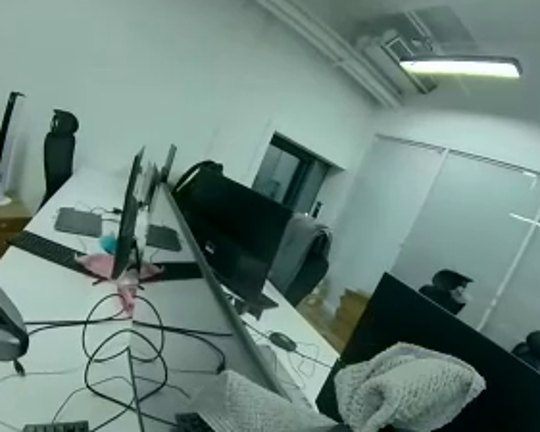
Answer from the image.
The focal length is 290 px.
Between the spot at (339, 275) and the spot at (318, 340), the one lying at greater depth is the spot at (339, 275).
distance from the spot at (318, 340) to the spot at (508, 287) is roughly one hundred eighty-seven centimetres
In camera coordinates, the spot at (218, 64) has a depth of three hundred seven centimetres.
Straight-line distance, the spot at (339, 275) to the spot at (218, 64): two hundred seventy-seven centimetres.
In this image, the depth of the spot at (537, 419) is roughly twenty-one centimetres.
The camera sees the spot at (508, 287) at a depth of one hundred eighty centimetres.
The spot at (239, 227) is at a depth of one hundred twenty-three centimetres.
